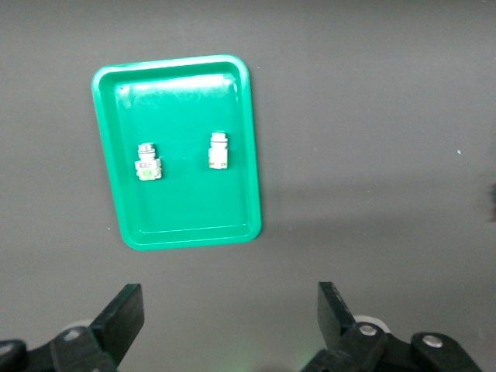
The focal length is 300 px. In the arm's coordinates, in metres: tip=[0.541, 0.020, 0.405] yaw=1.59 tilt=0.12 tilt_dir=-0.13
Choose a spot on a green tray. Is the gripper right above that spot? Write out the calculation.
Green tray: at (167, 104)
Where the gripper would land: (248, 180)
Gap right in the image ≈ -0.139 m
Gap up in the image ≈ 0.138 m
Image right, in the arm's axes = (cos(yaw), sin(yaw)) = (cos(1.59), sin(1.59)) = (-0.019, 1.000)
Image up, in the arm's axes = (-sin(yaw), cos(yaw)) = (-1.000, -0.019)
Move = gap right × image right + gap up × image up = -0.139 × (-0.019, 1.000) + 0.138 × (-1.000, -0.019) = (-0.135, -0.142) m
New position = tip + move = (0.541, 0.020) + (-0.135, -0.142) = (0.406, -0.122) m
Distance to move = √((-0.135)² + (-0.142)²) = 0.196 m
Lined up (within 0.02 m)? 0.196 ≥ 0.02, so no
